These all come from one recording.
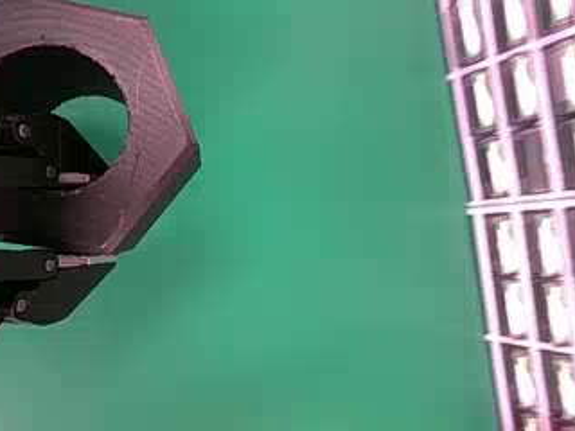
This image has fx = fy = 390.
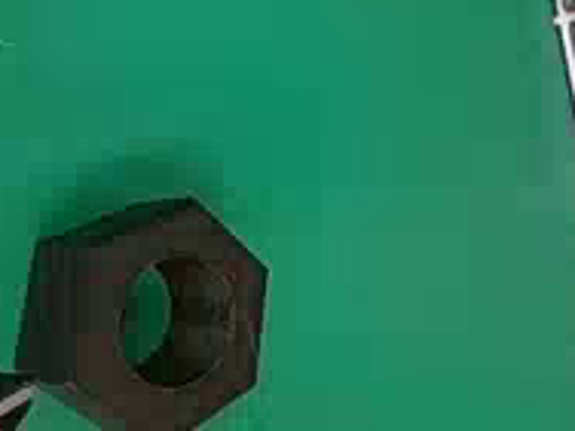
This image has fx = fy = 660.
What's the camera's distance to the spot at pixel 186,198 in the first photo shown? 254 mm.
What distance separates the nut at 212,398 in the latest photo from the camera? It's roughly 275 mm from the lens.
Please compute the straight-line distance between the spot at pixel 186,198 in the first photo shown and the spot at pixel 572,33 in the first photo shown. They're about 406 mm apart.
